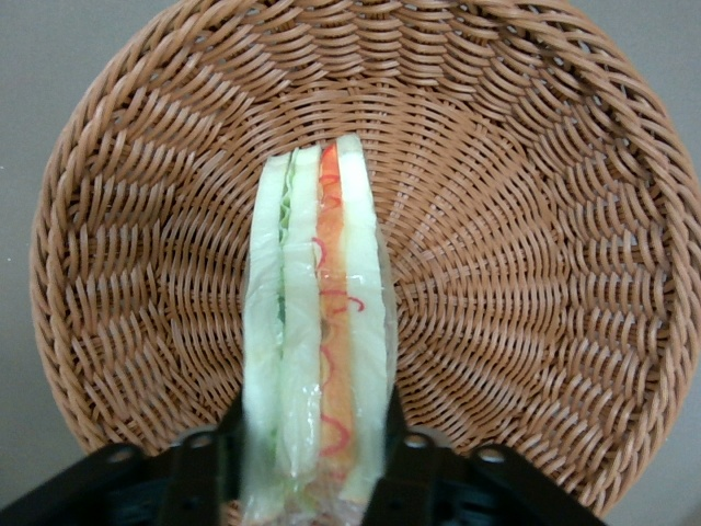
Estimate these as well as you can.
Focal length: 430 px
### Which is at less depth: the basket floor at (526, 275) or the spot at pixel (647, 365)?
The spot at pixel (647, 365).

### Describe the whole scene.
A black gripper holds a plastic-wrapped sandwich with white bread, an orange filling and red squiggles over a round, brown wicker basket. The basket sits on a plain grey surface.

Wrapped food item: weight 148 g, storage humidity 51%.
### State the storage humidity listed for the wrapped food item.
The listed storage humidity is 51%.

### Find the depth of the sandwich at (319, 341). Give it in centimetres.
14 cm.

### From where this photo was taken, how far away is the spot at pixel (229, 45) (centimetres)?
18 cm.

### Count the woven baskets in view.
There is one woven basket.

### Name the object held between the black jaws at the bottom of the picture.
It is a sandwich in clear plastic wrap.

